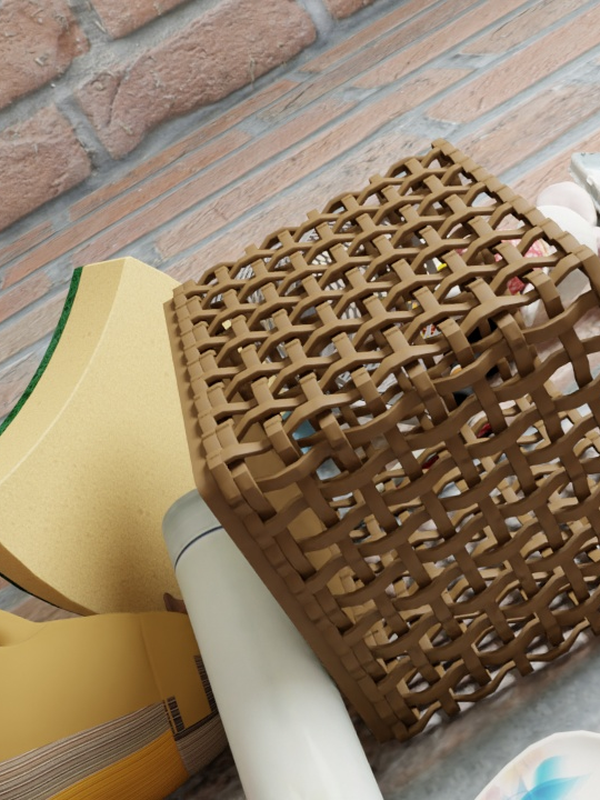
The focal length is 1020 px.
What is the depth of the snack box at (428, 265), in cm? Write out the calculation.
Opposite edges: (375, 295), (477, 339)
Physical size ≈ 11.0 cm
Size in the image = √((477 − 375)² + (339 − 295)²) = 111 px
Distance from the camera = focal length × physical size / size in the image = 1020 × 11.0 / 111 = 101.1 cm
